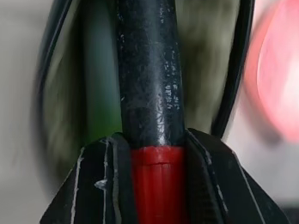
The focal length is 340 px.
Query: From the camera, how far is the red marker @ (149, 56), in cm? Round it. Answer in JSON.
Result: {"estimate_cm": 10}
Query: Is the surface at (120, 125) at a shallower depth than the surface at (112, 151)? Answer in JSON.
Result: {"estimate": false}
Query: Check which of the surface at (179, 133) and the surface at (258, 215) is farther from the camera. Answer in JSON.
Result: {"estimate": "surface at (179, 133)"}
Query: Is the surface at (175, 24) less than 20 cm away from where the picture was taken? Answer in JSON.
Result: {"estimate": true}
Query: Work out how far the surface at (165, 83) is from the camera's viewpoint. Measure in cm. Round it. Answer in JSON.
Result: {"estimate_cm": 10}
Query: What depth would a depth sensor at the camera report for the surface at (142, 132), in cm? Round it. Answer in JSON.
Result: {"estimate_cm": 9}
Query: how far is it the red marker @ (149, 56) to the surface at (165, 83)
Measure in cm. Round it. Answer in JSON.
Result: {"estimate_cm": 1}
